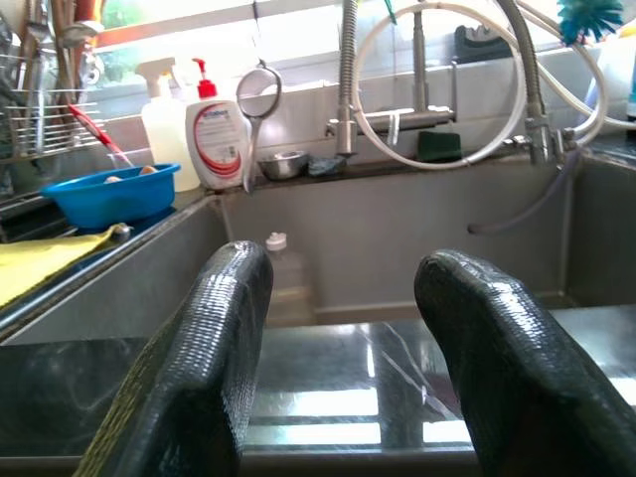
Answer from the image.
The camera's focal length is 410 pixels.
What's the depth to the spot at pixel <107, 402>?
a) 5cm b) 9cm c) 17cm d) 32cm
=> c
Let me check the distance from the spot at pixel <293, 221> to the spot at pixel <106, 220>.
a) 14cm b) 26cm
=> b
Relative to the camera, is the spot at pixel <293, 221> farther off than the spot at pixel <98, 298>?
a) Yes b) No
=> a
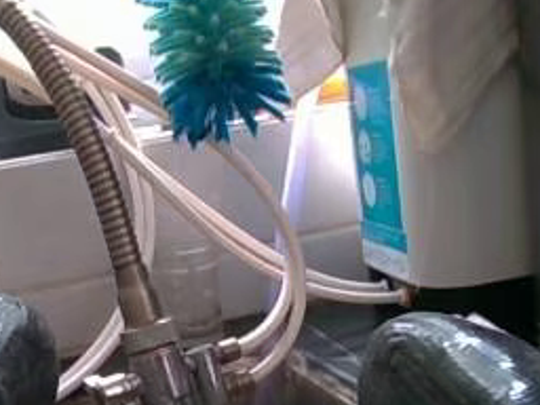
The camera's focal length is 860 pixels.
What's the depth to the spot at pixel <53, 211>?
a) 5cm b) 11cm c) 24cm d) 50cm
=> d
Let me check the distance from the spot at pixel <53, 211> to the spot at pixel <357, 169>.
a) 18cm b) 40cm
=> a
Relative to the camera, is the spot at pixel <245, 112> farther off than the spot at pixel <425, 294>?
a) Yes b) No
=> b
